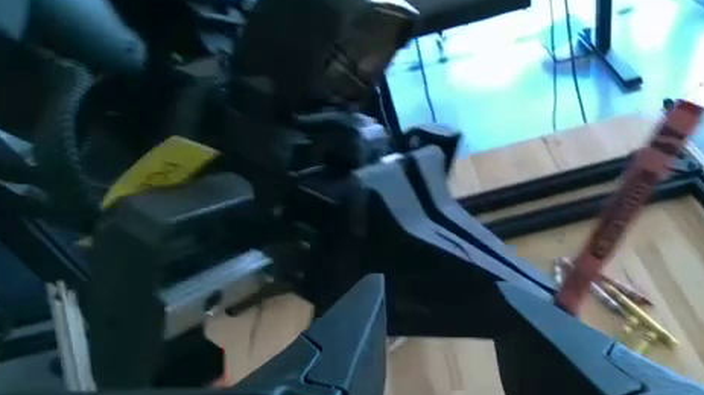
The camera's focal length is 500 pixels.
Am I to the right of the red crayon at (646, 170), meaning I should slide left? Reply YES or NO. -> NO
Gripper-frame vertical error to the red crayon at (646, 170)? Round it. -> Up: 2 centimetres
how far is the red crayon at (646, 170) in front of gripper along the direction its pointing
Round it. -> 4 centimetres
